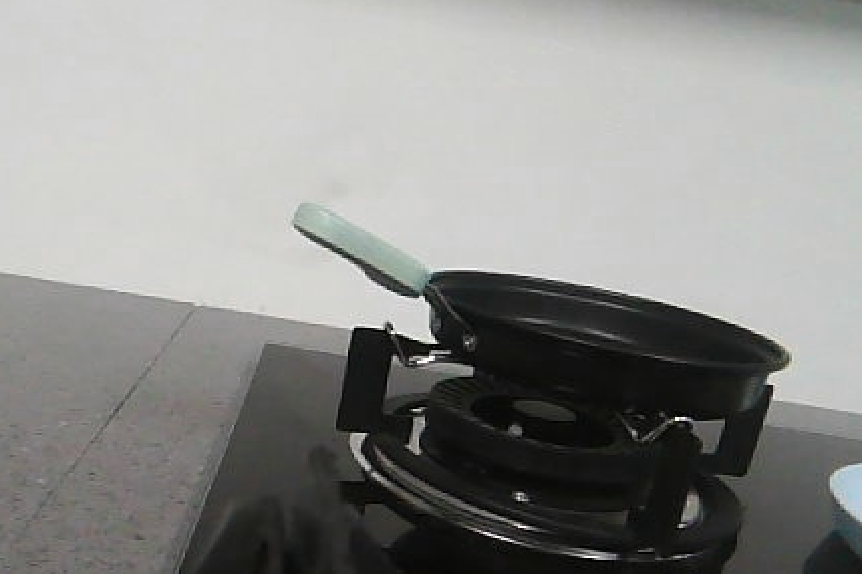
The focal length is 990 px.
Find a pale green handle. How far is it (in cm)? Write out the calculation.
Location: (383, 262)
Edges: (296, 211), (424, 287)
Span in the image = sqrt((424 - 296)^2 + (287 - 211)^2) = 149 px
Physical span ≈ 6.3 cm
Distance = focal length * physical span / span in the image = 990 * 6.3 / 149 = 41.9 cm
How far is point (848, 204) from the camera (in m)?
0.705
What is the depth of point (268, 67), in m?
0.699
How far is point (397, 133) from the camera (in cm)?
70.8
